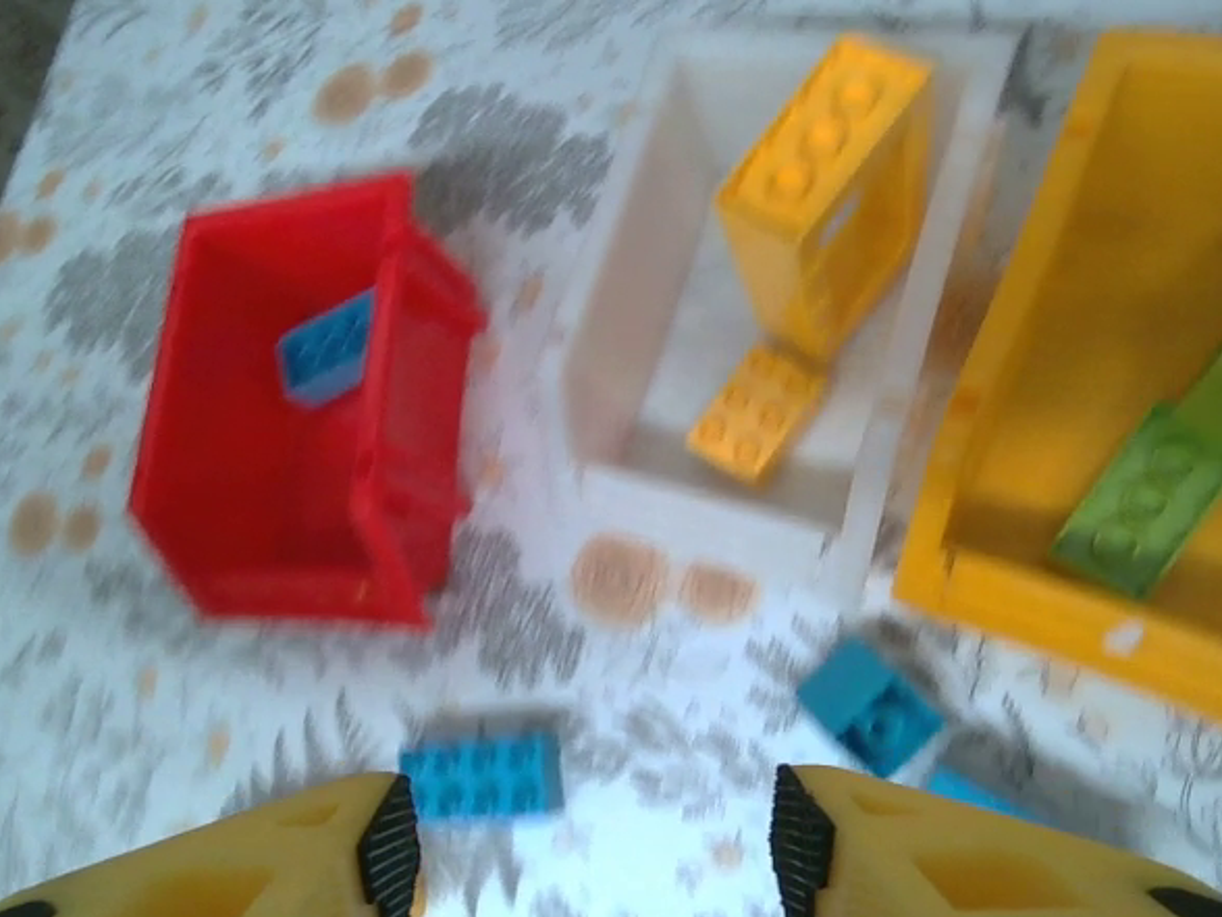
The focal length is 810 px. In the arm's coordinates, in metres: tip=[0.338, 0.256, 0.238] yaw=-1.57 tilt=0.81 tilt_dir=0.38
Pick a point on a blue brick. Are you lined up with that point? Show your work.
Blue brick: at (853, 695)
Where the gripper would land if lowered straight down: (809, 762)
Gap right in the image ~ 0.019 m
Gap up in the image ~ 0.022 m
Image right, in the arm's axes = (cos(yaw), sin(yaw)) = (cos(-1.57), sin(-1.57)) = (0.001, -1.000)
Image up, in the arm's axes = (-sin(yaw), cos(yaw)) = (1.000, 0.001)
Move = gap right * image right + gap up * image up = 0.019 * (0.001, -1.000) + 0.022 * (1.000, 0.001) = (0.022, -0.019) m
Target = tip + move = (0.338, 0.256) + (0.022, -0.019) = (0.360, 0.237) m
Length of the move = sqrt(0.022**2 + (-0.019)**2) = 0.029 m
Lined up (within 0.02 m)? 0.029 >= 0.02, so no
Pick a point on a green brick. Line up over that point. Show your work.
Green brick: at (1133, 520)
Where the gripper would land if lowered straight down: (809, 762)
Gap right in the image ~ 0.112 m
Gap up in the image ~ 0.075 m
Image right, in the arm's axes = (cos(yaw), sin(yaw)) = (cos(-1.57), sin(-1.57)) = (0.001, -1.000)
Image up, in the arm's axes = (-sin(yaw), cos(yaw)) = (1.000, 0.001)
Move = gap right * image right + gap up * image up = 0.112 * (0.001, -1.000) + 0.075 * (1.000, 0.001) = (0.075, -0.112) m
Target = tip + move = (0.338, 0.256) + (0.075, -0.112) = (0.413, 0.144) m
Length of the move = sqrt(0.075**2 + (-0.112)**2) = 0.135 m
Lined up before the move (within 0.02 m)? 0.135 >= 0.02, so no
